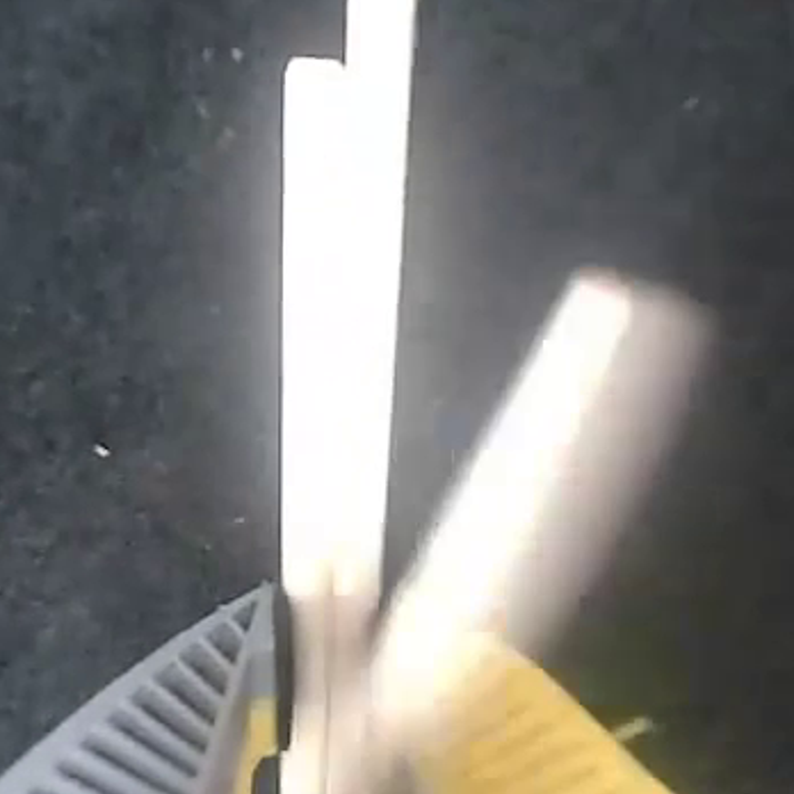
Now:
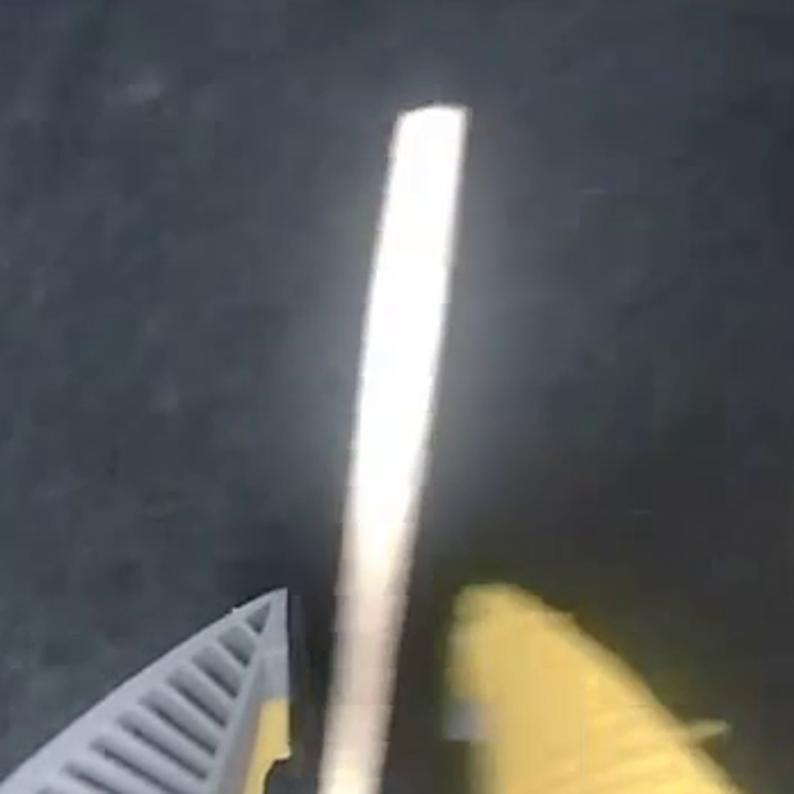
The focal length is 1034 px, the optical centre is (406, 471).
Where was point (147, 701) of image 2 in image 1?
on the gripper
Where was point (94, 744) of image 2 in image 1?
on the gripper
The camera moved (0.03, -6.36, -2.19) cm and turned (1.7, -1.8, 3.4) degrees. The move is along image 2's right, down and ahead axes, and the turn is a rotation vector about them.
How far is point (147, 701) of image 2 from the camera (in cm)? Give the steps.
In image 1: it moves with the camera, so can't triangulate
Depth ~ 10.7 cm
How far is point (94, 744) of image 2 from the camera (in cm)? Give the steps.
In image 1: it moves with the camera, so can't triangulate
Depth ~ 10.0 cm
